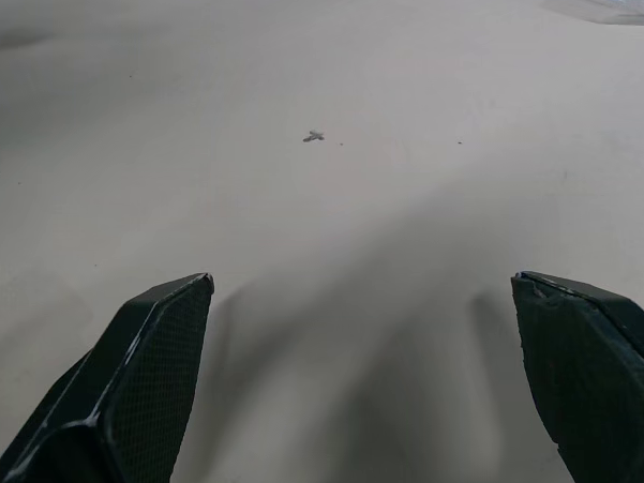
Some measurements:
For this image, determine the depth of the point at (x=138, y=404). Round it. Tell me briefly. It's about 6 centimetres away.
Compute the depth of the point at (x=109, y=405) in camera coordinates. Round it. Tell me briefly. Maybe 6 centimetres.
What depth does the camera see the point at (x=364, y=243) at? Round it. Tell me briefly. 14 centimetres, roughly.
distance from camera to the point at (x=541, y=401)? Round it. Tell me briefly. 8 centimetres from the camera.
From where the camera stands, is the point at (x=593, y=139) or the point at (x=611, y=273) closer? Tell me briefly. The point at (x=611, y=273) is nearer.
